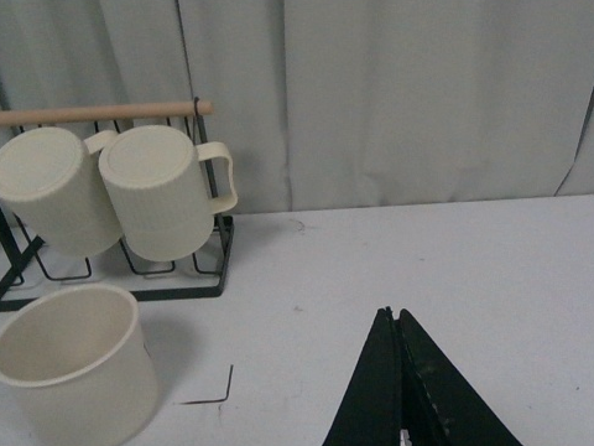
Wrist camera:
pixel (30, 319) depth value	0.369 m.
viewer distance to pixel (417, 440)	0.078 m.
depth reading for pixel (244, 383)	0.410 m.
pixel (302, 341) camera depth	0.446 m.
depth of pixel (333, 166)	0.578 m.
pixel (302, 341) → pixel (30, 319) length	0.214 m.
